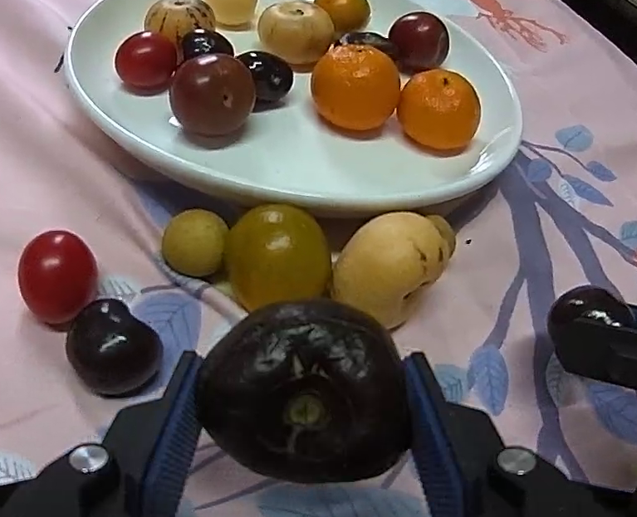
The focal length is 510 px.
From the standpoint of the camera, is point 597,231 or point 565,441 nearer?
point 565,441

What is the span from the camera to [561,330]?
16.0 cm

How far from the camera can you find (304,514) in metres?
0.144

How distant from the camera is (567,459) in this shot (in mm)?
169

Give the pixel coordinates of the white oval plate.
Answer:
(301, 182)

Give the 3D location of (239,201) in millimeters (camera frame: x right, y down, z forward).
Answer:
(-29, -21, 188)

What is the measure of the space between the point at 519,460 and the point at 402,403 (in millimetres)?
34

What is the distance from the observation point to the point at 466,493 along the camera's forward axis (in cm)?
7.5

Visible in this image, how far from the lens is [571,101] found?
0.351 m

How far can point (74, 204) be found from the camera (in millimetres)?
203

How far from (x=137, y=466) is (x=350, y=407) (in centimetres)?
4.5

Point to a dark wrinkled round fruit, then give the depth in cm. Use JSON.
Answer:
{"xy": [306, 390], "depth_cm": 10.2}

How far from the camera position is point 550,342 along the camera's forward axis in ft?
0.674

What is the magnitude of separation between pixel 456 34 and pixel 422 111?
116 millimetres

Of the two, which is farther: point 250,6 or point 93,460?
point 250,6

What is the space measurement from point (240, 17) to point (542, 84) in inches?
9.29

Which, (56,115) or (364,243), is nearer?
(364,243)

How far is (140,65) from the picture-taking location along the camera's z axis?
23.7cm

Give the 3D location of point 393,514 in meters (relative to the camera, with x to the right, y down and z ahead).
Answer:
(0.024, 0.082, 0.148)
